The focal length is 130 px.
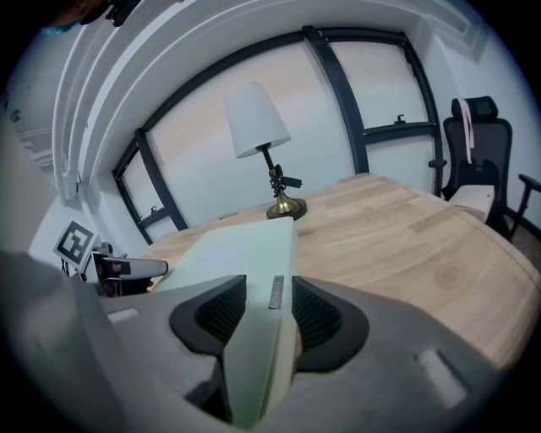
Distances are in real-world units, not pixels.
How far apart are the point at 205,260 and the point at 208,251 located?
23 mm

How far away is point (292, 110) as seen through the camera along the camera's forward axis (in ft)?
2.21

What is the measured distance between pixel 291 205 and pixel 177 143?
3.683 ft

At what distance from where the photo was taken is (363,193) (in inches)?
12.99

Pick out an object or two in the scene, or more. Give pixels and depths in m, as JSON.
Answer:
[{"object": "folder", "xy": [245, 250], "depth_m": 0.178}]

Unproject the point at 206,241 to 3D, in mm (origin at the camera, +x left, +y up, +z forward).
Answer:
(125, -53, 238)

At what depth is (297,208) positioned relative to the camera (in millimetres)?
349

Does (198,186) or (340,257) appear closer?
(340,257)

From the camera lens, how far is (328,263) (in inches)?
7.01

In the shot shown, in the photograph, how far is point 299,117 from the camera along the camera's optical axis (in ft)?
2.25

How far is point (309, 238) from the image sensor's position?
249 millimetres

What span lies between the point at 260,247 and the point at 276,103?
35.58 inches

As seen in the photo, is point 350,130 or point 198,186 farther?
point 198,186

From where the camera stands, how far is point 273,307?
10.6 cm

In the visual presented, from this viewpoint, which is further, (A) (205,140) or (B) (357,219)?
(A) (205,140)

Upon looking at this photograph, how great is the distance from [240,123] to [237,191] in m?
0.74

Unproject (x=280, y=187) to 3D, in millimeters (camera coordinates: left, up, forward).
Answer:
(-31, 77, 352)

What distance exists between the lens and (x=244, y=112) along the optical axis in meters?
0.24
